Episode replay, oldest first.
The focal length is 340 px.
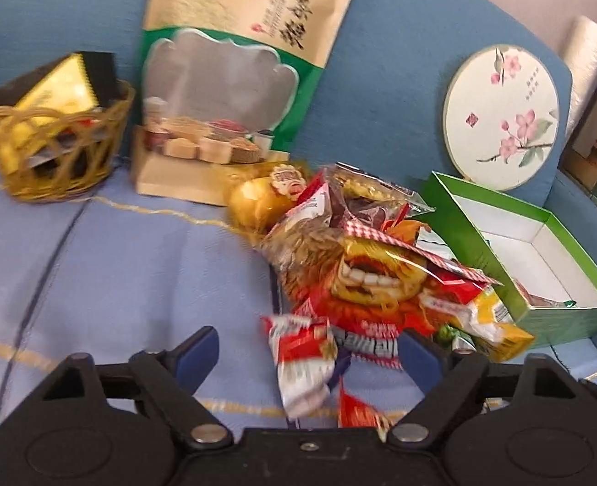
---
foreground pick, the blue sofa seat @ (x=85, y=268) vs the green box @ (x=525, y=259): blue sofa seat
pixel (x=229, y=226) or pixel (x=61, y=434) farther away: pixel (x=229, y=226)
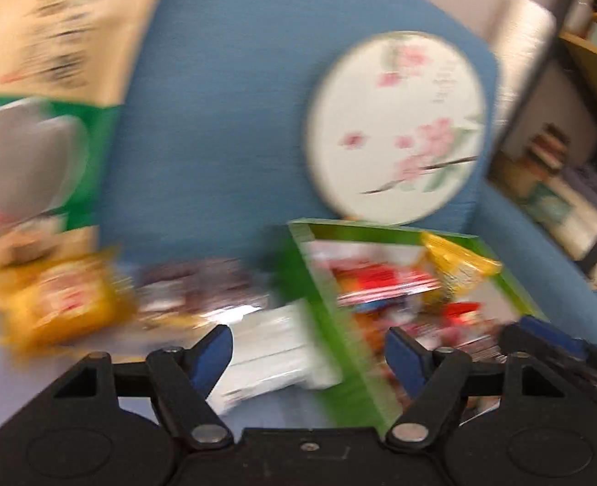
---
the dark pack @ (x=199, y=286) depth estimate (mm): 221
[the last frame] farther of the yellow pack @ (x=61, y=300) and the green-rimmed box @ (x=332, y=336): green-rimmed box
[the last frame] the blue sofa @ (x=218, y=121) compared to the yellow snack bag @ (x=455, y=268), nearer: blue sofa
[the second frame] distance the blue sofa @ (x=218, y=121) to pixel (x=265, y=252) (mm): 132
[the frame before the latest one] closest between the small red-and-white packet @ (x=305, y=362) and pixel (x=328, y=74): small red-and-white packet @ (x=305, y=362)
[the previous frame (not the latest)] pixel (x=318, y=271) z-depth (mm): 204
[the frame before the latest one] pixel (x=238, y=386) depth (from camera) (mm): 174
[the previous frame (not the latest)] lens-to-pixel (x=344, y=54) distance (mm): 318
